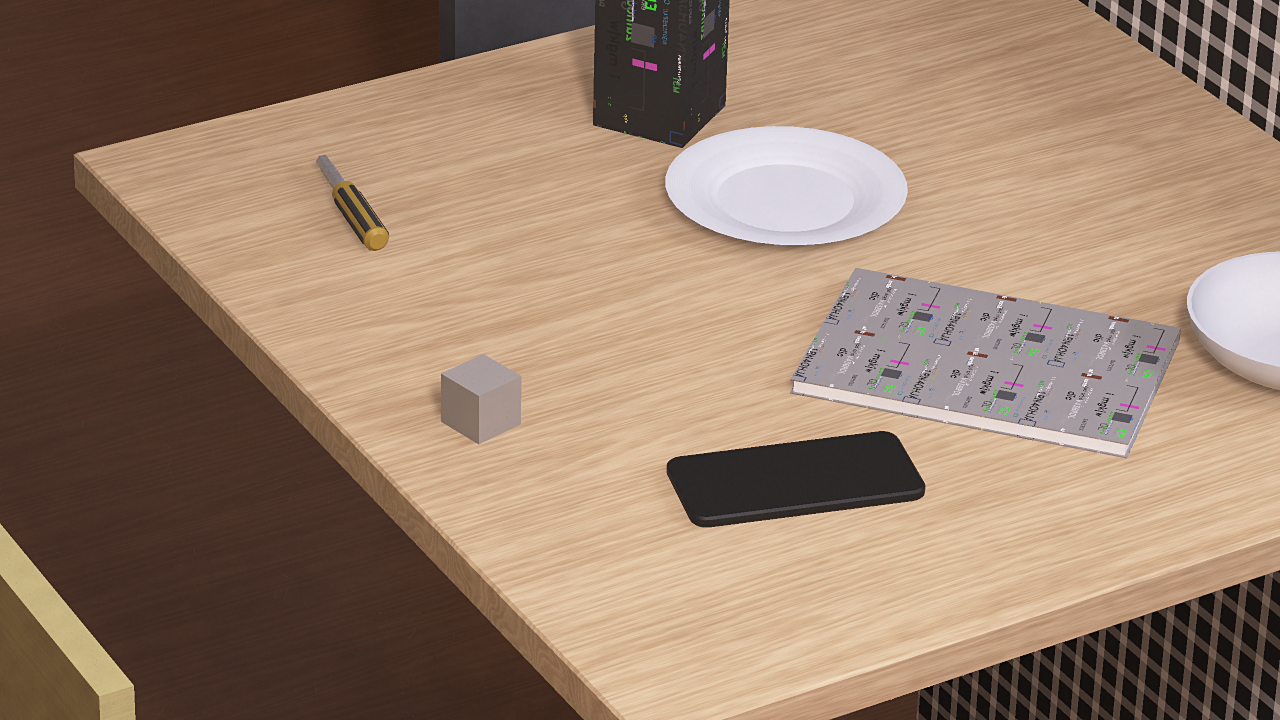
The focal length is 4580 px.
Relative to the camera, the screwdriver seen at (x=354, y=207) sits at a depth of 3.12 m.
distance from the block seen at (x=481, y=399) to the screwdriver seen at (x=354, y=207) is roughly 0.28 m
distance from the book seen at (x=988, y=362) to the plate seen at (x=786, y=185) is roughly 0.27 m
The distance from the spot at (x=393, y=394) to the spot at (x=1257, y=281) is 0.58 m.
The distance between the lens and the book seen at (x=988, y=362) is 2.98 m.
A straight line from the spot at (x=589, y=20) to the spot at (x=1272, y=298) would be 1.54 m long.
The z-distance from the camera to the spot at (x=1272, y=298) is 3.05 m.
